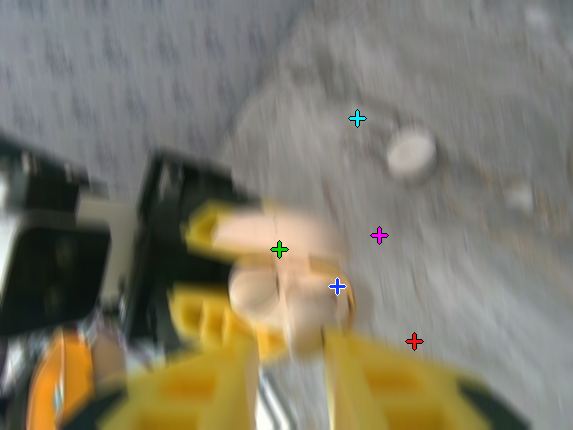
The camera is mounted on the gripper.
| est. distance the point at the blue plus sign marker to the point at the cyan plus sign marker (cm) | 36.3 |
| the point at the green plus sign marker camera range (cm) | 12.3 |
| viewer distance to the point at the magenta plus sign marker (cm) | 35.8 |
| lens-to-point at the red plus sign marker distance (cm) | 29.5 |
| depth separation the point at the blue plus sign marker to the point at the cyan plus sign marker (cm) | 32.4 |
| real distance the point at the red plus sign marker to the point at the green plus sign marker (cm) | 22.5 |
